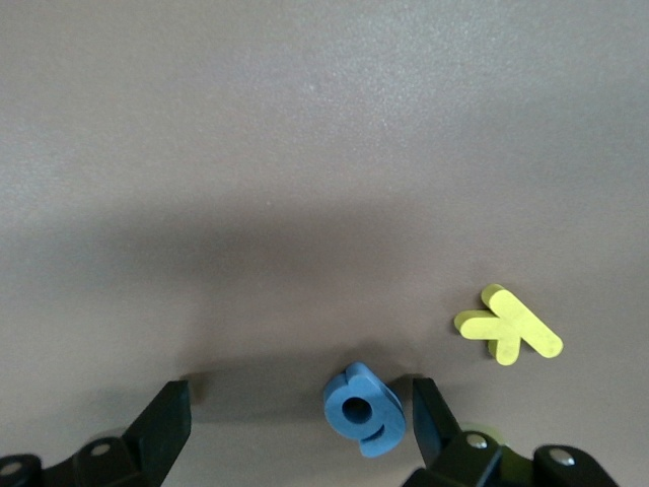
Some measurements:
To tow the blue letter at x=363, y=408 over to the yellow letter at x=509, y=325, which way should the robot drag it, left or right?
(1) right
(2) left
(1)

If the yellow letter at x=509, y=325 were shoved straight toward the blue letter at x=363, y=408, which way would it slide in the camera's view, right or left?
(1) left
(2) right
(1)

